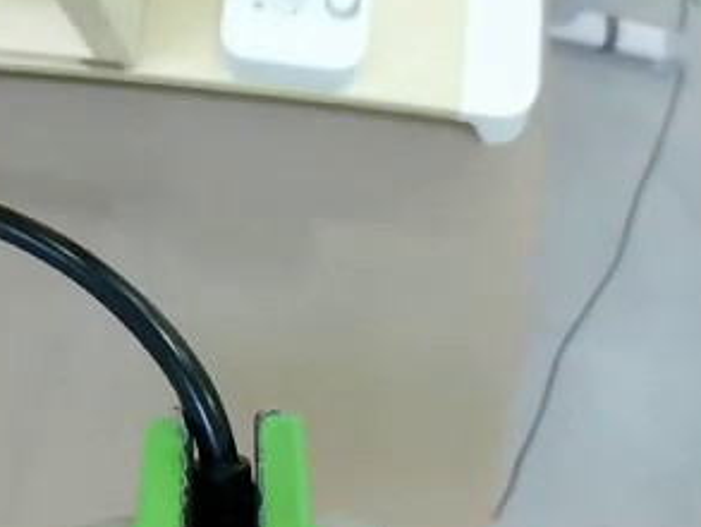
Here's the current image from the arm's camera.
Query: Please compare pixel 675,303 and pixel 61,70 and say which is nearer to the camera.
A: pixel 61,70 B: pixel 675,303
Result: A: pixel 61,70
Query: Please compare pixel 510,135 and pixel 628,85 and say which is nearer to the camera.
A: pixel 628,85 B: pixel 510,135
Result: B: pixel 510,135
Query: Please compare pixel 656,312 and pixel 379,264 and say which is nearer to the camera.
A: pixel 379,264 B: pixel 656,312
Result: A: pixel 379,264
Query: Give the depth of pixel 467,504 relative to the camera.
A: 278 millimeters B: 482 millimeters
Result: B: 482 millimeters
